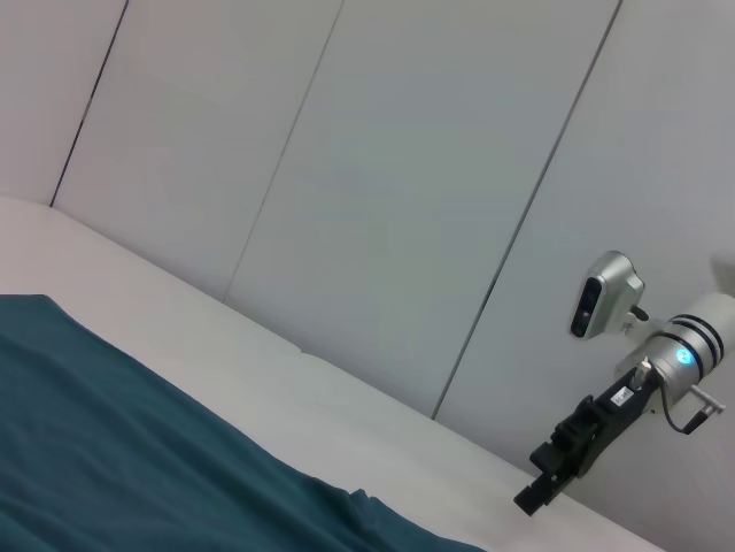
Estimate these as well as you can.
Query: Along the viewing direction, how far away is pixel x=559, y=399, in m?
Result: 0.888 m
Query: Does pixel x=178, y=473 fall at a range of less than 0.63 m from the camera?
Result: yes
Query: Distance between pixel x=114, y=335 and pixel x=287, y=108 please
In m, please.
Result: 0.486 m
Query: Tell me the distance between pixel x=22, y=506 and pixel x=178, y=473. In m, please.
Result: 0.123 m
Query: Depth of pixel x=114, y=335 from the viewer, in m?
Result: 0.715 m
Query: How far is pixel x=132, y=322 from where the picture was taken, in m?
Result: 0.781 m
